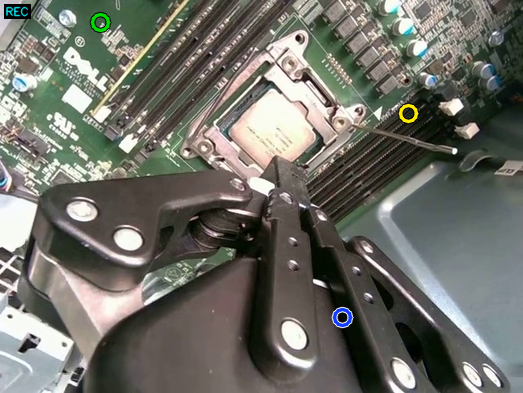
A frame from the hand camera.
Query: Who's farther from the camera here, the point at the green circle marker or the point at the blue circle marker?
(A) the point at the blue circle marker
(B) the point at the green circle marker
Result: B
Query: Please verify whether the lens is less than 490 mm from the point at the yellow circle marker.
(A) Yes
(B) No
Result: A
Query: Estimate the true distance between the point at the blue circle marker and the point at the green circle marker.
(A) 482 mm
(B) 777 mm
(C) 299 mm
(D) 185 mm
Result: D
